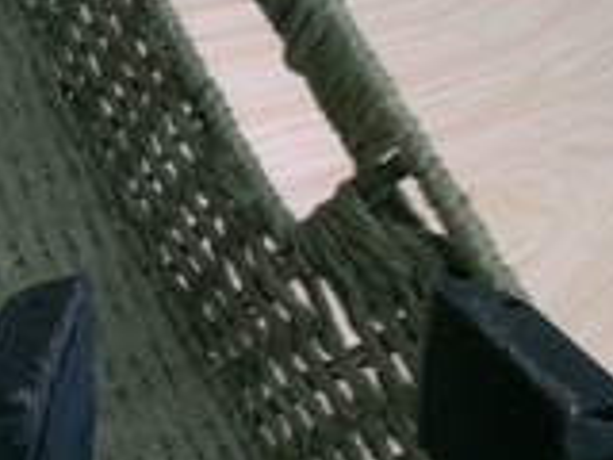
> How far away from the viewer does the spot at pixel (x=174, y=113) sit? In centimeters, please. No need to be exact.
I'd say 22 cm.
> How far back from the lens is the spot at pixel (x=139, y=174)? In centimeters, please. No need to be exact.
Its depth is about 24 cm.
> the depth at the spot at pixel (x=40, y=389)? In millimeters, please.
I'd estimate 74 mm.
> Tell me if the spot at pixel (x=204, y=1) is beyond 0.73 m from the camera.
no
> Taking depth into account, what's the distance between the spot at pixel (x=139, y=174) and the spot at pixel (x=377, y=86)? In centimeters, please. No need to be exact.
Looks like 10 cm.
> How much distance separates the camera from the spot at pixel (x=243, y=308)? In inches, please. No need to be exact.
That's 9 in.
